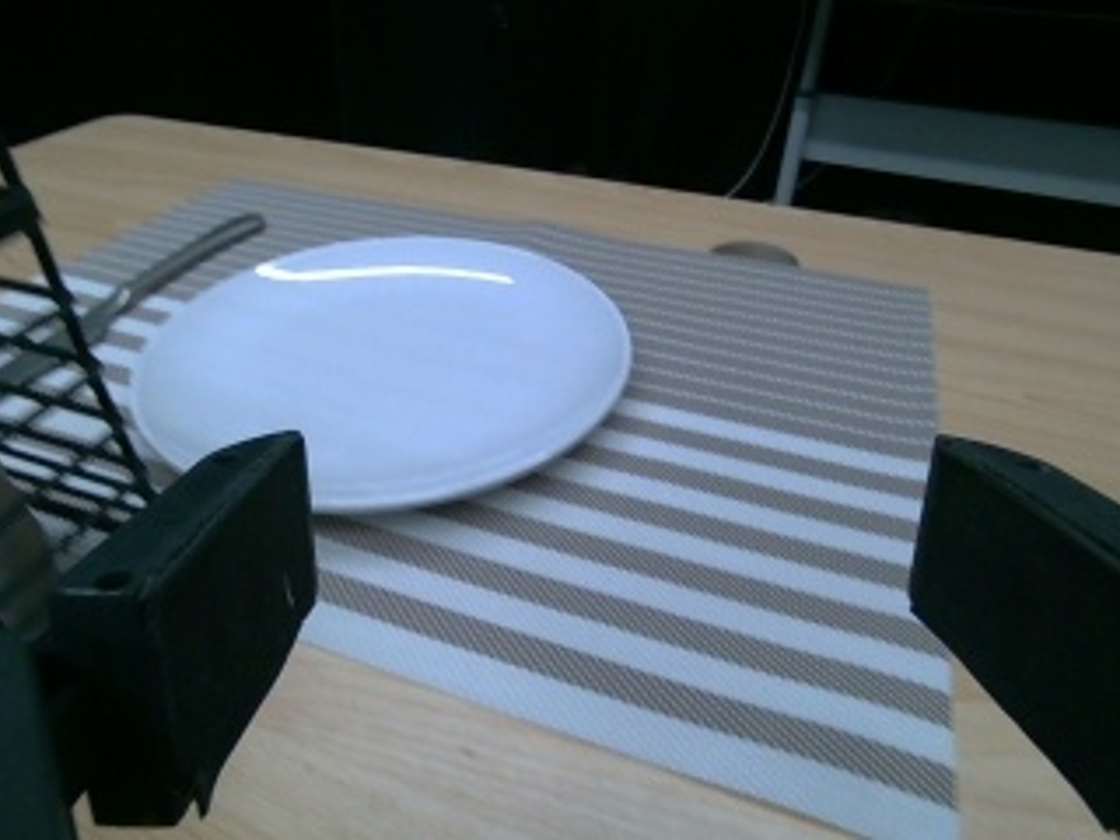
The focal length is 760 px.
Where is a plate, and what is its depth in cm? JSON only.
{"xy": [428, 348], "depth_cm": 33.9}
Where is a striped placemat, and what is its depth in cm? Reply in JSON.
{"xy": [649, 600], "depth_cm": 23.5}
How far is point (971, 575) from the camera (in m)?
0.082
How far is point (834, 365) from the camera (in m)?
0.339
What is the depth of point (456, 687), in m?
0.211
